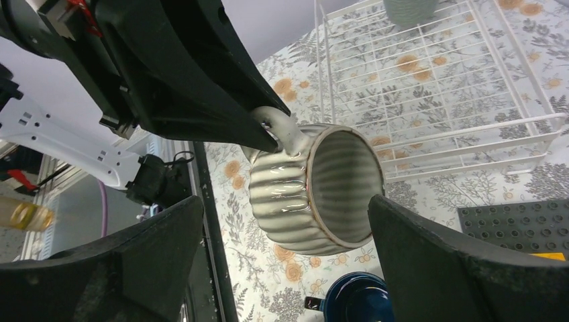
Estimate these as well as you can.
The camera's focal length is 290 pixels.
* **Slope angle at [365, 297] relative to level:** 3°
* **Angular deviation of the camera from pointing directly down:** 37°
